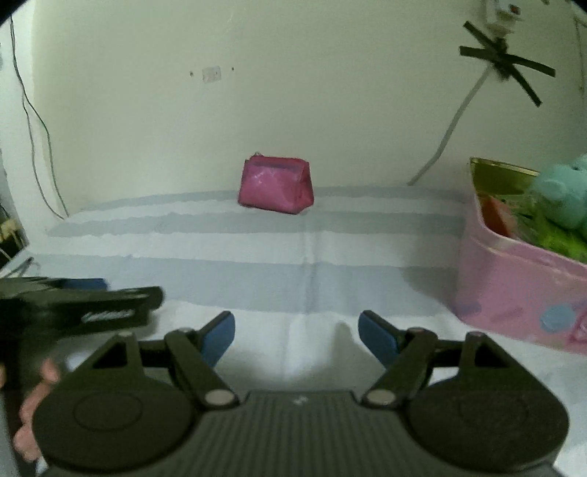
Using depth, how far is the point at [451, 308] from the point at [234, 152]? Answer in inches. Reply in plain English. The real-world distance between the point at [451, 308] and the point at [234, 152] is approximately 14.3 in.
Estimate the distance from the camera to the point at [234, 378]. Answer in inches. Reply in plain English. The distance from the camera to the point at [234, 378] is 5.7 in.
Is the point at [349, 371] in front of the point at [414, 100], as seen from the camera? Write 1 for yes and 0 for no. 1
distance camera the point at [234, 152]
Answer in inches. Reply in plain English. The point at [234, 152] lies at roughly 15.5 in from the camera.
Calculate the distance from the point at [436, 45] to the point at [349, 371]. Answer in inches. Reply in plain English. The real-world distance between the point at [436, 45] and the point at [349, 371] is approximately 17.2 in.
